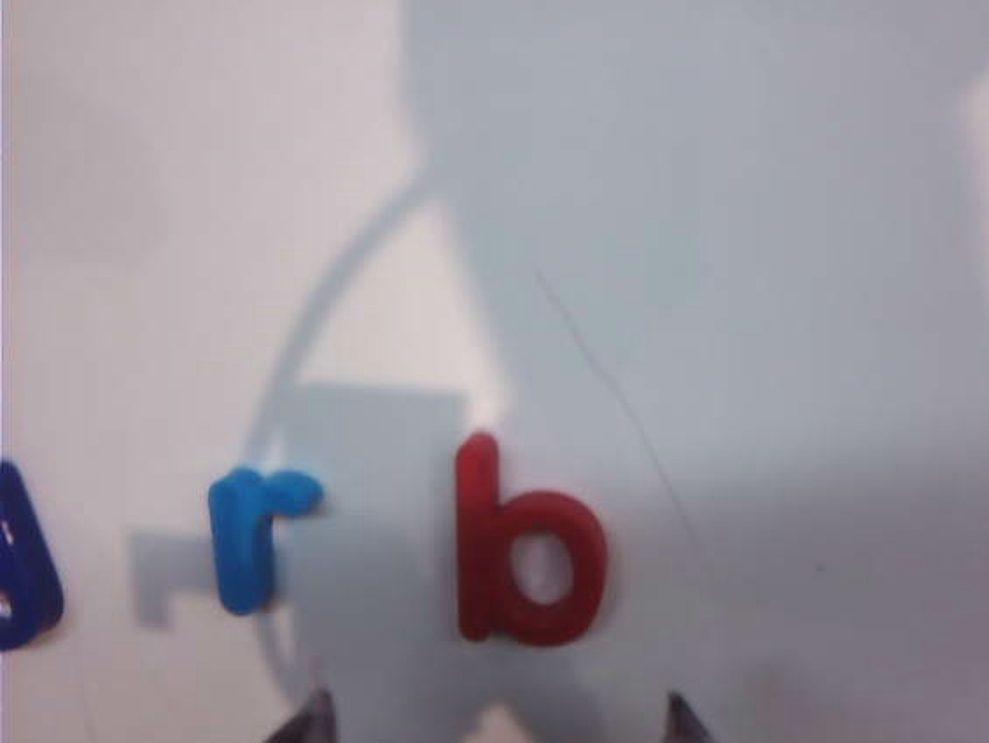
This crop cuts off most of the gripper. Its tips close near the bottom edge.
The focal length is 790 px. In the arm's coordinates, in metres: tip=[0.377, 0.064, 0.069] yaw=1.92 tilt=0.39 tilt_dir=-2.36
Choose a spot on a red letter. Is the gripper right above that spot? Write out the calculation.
Red letter: pixel (492, 600)
Going straight down, the gripper lands at: (549, 601)
Offset right in the picture ≈ -0.009 m
Offset up in the picture ≈ 0.000 m
Picture right, in the arm's axes = (cos(yaw), sin(yaw)) = (cos(1.92), sin(1.92)) = (-0.342, 0.940)
Picture up, in the arm's axes = (-sin(yaw), cos(yaw)) = (-0.940, -0.342)
Move = offset right · picture right + offset up · picture up = -0.009 · (-0.342, 0.940) + 0.000 · (-0.940, -0.342) = (0.003, -0.008) m
New position = tip + move = (0.377, 0.064) + (0.003, -0.008) = (0.380, 0.056) m
Distance to move = √(0.003² + (-0.008)²) = 0.009 m
Lined up (within 0.02 m)? 0.009 < 0.02, so yes
